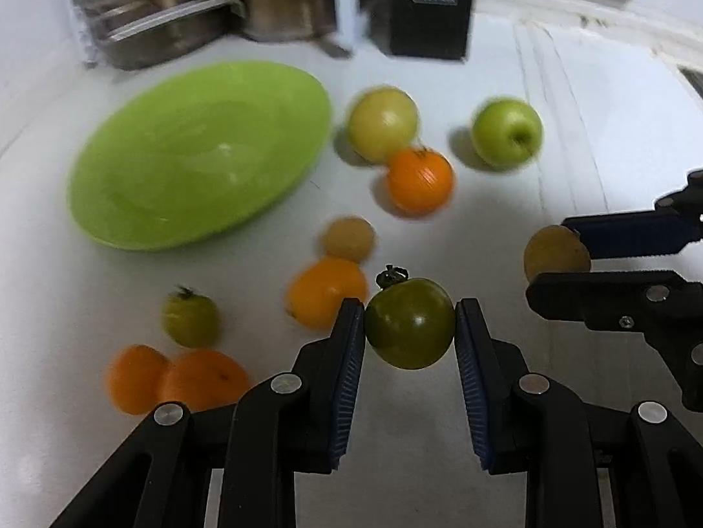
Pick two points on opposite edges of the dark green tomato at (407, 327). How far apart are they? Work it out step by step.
Physical span ≈ 2.9 cm
Endpoints: (393, 366), (425, 278)
Span in pixels = √((425 - 393)² + (366 - 278)²) = 94 px
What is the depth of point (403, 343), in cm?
11.2
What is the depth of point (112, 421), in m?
0.136
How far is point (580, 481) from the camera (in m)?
0.049
